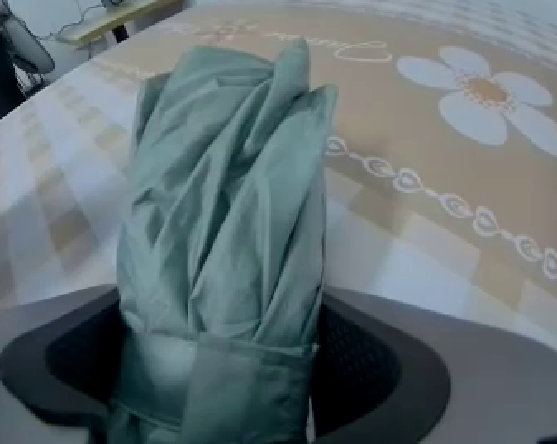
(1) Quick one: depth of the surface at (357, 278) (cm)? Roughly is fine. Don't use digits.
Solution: twelve centimetres
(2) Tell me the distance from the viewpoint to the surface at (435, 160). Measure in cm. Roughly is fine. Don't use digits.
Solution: sixteen centimetres
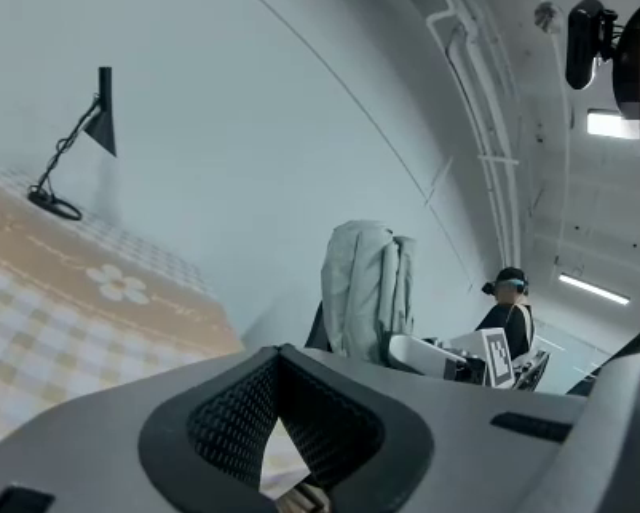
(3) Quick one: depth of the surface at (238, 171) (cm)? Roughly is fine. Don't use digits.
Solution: one hundred eleven centimetres
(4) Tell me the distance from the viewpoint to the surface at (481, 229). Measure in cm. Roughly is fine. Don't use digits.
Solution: three hundred nine centimetres
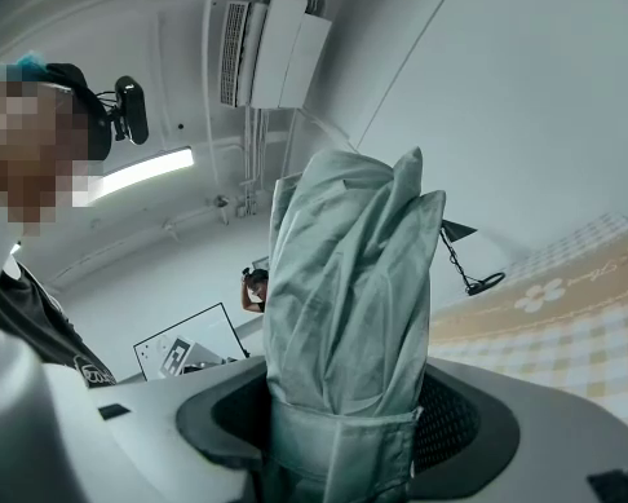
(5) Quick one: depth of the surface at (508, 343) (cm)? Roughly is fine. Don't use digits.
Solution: thirty-two centimetres
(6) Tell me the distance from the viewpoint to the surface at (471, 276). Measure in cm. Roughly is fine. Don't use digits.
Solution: one hundred four centimetres
